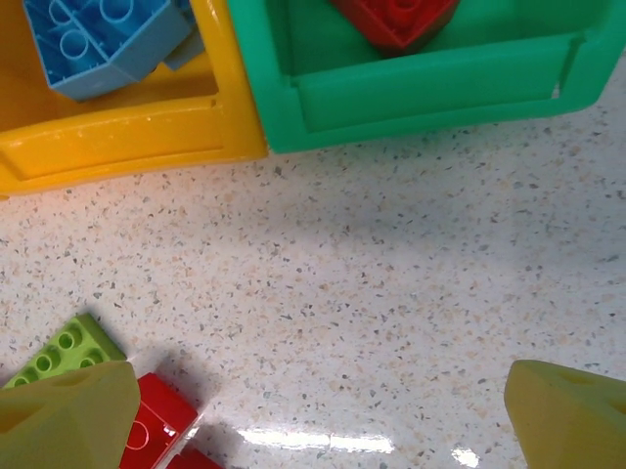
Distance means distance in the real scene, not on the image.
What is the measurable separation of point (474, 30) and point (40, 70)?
0.203 meters

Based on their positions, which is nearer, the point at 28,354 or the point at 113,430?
the point at 113,430

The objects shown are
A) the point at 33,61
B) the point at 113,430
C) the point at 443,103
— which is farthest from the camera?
the point at 33,61

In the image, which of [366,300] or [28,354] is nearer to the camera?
[366,300]

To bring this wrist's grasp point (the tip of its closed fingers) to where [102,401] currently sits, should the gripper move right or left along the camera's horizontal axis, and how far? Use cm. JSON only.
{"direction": "left", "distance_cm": 4.6}

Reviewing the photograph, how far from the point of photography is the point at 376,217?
17.4cm

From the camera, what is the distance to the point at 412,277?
172mm

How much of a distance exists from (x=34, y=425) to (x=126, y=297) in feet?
0.443

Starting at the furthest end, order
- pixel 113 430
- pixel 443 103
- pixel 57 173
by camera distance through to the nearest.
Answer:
pixel 57 173 > pixel 443 103 > pixel 113 430

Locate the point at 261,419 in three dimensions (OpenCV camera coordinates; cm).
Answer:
(-2.5, 8.6, 18.0)

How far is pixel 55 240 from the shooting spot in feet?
0.636

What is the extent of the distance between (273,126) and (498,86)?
8.0 cm

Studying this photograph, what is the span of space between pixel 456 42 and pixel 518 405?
5.90 inches

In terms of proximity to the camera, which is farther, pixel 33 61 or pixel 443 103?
pixel 33 61

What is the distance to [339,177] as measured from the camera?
6.94 inches

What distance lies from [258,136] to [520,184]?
11.4 cm

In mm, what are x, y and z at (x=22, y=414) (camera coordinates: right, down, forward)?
(-54, 33, 70)

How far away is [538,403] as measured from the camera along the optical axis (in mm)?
81

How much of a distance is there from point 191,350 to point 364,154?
124mm

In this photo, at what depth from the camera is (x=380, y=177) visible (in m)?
0.174

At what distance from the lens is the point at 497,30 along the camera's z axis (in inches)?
6.53

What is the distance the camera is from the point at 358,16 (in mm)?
155

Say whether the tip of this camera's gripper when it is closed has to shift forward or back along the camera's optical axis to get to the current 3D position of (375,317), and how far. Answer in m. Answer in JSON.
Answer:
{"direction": "forward", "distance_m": 0.081}

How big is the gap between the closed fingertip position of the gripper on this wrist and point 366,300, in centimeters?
8.5

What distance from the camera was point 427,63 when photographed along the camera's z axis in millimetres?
127

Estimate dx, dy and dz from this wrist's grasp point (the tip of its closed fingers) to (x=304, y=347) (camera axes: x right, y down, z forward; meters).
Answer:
(-0.006, 0.016, 0.085)

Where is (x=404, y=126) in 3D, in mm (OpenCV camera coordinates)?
(33, -41, 141)
